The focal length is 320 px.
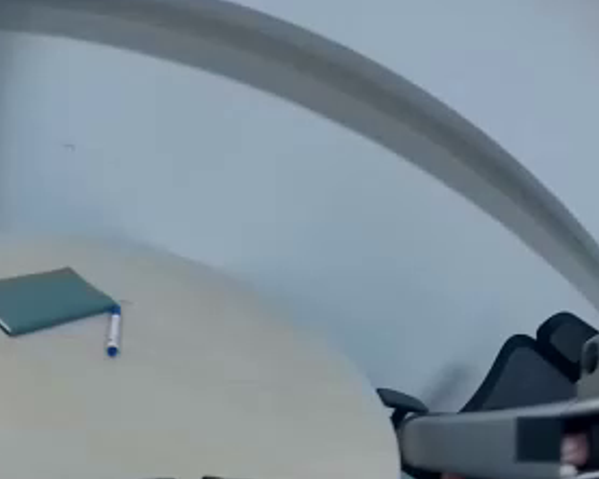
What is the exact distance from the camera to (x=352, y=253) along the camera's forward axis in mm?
1257

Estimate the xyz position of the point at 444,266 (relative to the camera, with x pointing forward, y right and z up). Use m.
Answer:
(1.363, 0.590, -0.091)

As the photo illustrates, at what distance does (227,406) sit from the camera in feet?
1.42

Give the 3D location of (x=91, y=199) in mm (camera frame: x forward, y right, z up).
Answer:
(1005, -708, 174)

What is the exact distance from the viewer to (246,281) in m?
1.18

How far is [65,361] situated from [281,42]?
3.761ft

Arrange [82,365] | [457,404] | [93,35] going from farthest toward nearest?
[457,404] → [93,35] → [82,365]

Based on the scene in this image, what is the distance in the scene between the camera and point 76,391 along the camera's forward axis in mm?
309

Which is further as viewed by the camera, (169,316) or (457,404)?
(457,404)

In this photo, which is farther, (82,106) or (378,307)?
(378,307)

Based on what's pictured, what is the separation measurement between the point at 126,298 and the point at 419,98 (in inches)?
43.35

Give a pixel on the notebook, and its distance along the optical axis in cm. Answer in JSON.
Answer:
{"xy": [44, 300], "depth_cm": 44.1}

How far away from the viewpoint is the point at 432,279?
1.36 metres

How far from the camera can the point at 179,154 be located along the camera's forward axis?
1.07 m

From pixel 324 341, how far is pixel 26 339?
0.72 m

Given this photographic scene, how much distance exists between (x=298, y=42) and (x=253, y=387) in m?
1.04

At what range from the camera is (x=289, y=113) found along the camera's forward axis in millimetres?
1132

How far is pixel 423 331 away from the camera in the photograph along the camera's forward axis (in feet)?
4.60
